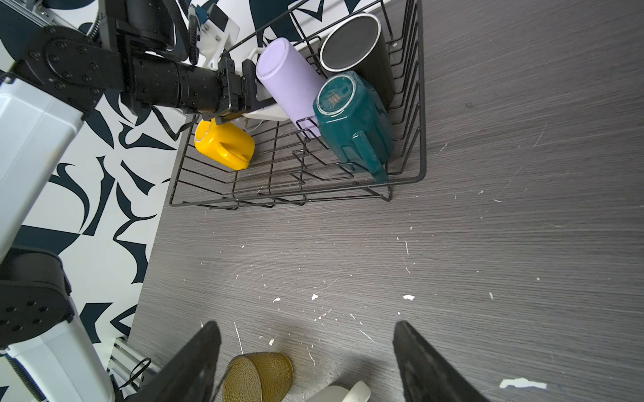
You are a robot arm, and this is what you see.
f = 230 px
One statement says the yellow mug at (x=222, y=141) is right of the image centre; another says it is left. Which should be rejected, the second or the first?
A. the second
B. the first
B
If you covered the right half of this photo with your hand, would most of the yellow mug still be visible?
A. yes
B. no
A
